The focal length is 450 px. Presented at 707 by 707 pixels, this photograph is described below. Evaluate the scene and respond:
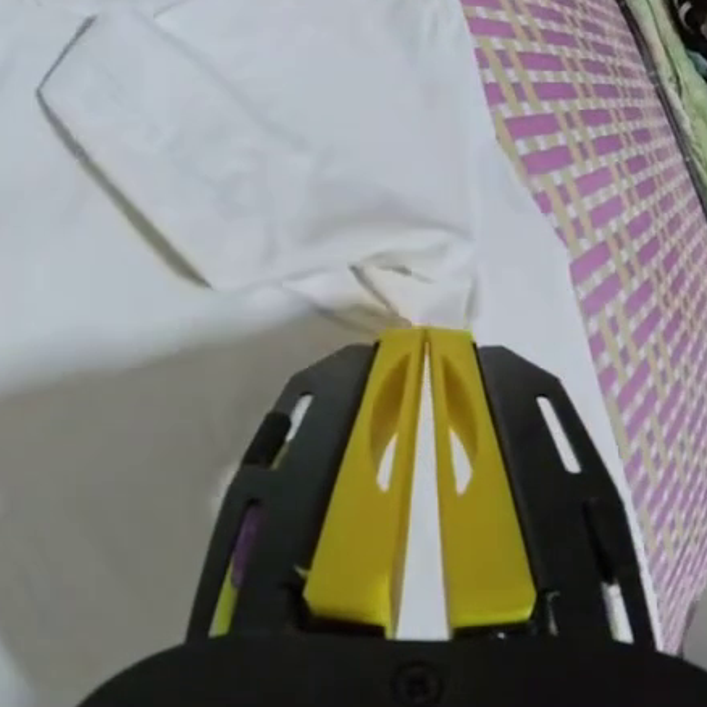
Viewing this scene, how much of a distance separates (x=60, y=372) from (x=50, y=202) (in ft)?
0.16

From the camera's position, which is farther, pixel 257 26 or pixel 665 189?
pixel 665 189

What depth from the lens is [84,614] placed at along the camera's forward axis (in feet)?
0.36

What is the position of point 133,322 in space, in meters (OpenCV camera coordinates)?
(-0.066, -0.009, 0.129)

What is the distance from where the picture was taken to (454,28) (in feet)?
0.70

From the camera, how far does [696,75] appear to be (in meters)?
0.43

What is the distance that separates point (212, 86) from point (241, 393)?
4.26 inches

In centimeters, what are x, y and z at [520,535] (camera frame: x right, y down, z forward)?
(2.7, 3.1, 6.9)

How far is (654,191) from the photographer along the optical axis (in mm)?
351

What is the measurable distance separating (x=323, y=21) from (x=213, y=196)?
0.342 ft

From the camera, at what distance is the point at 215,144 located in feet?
0.47

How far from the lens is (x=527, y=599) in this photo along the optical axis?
6.0cm

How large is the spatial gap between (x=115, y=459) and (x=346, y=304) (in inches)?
3.63

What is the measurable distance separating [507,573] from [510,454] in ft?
0.08

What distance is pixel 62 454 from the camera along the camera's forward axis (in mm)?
116

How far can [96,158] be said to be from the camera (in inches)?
4.87

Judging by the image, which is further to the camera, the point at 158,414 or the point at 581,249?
the point at 581,249

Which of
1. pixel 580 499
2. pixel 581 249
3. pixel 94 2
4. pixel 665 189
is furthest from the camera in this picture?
pixel 665 189

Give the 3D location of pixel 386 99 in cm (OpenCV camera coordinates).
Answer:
(1.1, -11.4, 18.4)

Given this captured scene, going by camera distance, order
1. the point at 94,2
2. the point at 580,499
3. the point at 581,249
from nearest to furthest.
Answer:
1. the point at 580,499
2. the point at 94,2
3. the point at 581,249

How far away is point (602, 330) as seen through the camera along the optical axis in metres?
0.27

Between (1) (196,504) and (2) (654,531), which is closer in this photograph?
(1) (196,504)

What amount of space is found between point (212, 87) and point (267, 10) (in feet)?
0.16
